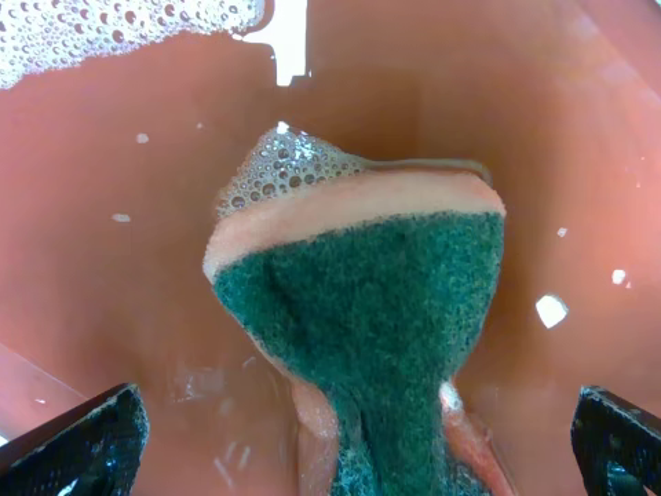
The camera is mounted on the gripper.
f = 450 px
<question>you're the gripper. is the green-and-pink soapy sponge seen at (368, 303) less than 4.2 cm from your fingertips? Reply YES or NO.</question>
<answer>YES</answer>
